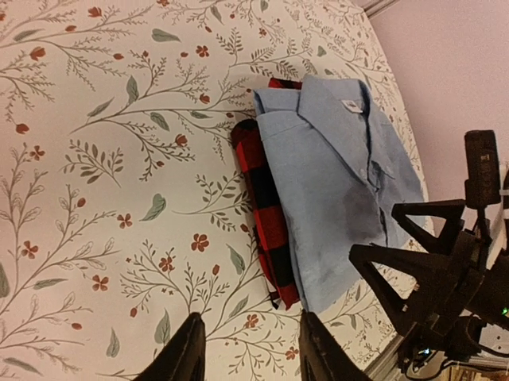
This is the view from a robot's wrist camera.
Q1. Compute the lateral displacement of the blue cloth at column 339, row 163 from the center of the fingertips.
A. right 3.3 inches
B. left 3.3 inches
A1. A

Q2. How much more forward travel do the fingers need to be level with the blue cloth?
A. 7.0 inches
B. 11.8 inches
A2. A

